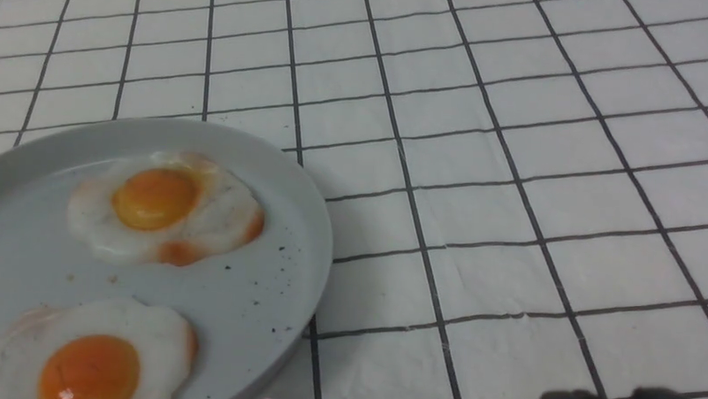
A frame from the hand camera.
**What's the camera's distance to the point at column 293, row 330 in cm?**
28.3 cm

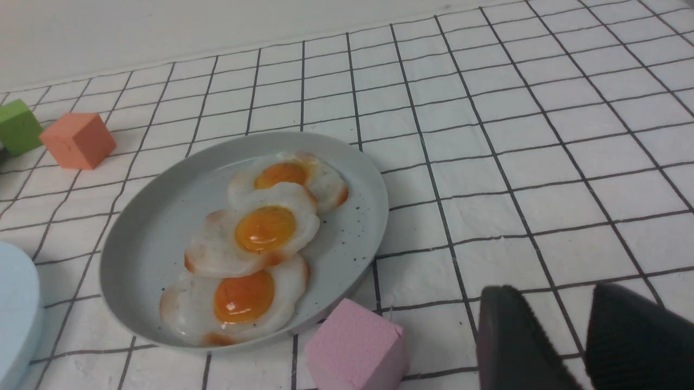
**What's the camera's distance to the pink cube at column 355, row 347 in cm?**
21.2 cm

